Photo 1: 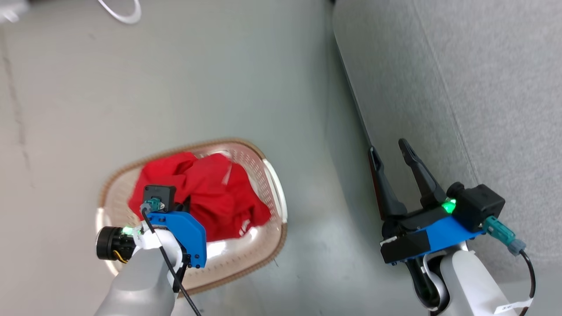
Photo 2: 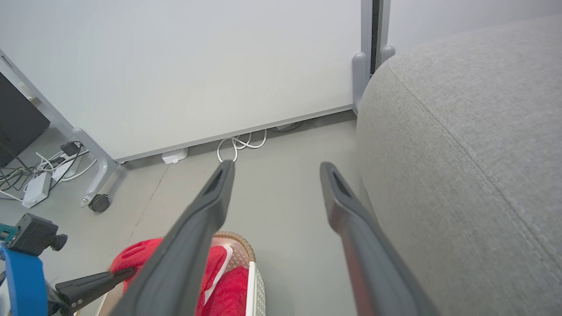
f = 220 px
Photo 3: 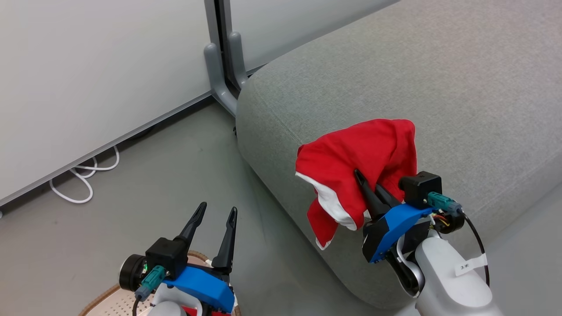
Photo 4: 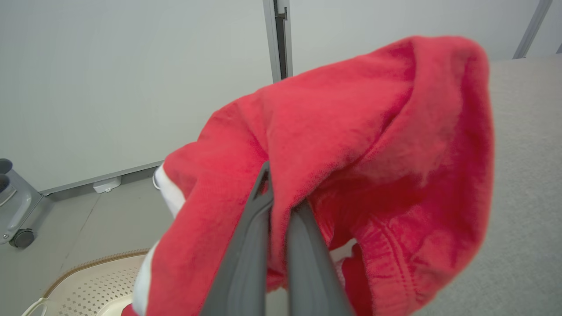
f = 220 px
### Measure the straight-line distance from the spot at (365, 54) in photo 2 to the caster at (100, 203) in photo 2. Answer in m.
Just about 0.978 m.

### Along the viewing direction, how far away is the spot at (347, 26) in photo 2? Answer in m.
It's about 0.548 m away.

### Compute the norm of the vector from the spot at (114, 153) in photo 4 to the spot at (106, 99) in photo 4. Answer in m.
Straight line: 0.205 m.

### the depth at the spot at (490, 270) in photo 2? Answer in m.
That's 0.139 m.

